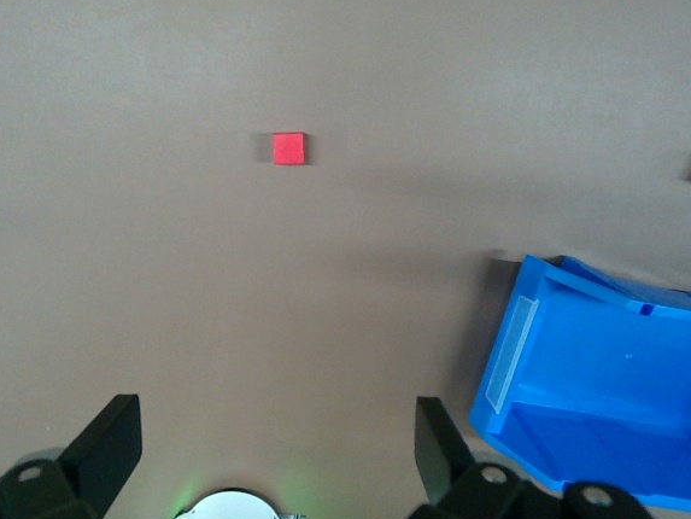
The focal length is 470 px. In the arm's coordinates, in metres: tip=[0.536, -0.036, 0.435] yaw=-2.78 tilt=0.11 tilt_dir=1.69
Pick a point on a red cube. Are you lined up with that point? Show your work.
Red cube: at (287, 143)
Going straight down, the gripper lands at: (309, 232)
Error right in the picture ≈ -0.023 m
Error up in the picture ≈ 0.109 m
Picture right, in the arm's axes = (cos(yaw), sin(yaw)) = (cos(-2.78), sin(-2.78)) = (-0.935, -0.354)
Picture up, in the arm's axes = (-sin(yaw), cos(yaw)) = (0.354, -0.935)
Move = error right × picture right + error up × picture up = -0.023 × (-0.935, -0.354) + 0.109 × (0.354, -0.935) = (0.060, -0.094) m
New position = tip + move = (0.536, -0.036) + (0.060, -0.094) = (0.596, -0.130) m
Length of the move = √(0.060² + (-0.094)²) = 0.112 m
Lined up (within 0.02 m)? 0.112 ≥ 0.02, so no
